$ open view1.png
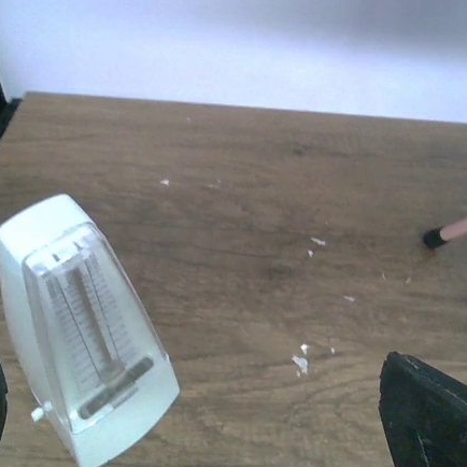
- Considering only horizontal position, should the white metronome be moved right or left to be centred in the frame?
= right
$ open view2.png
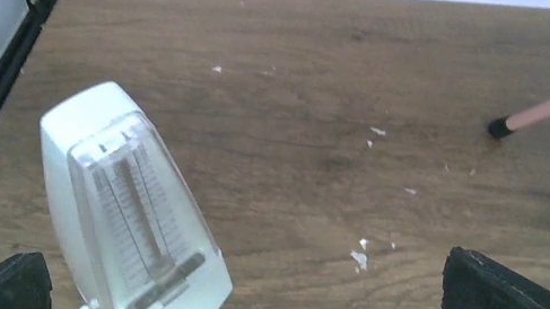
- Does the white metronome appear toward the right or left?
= left
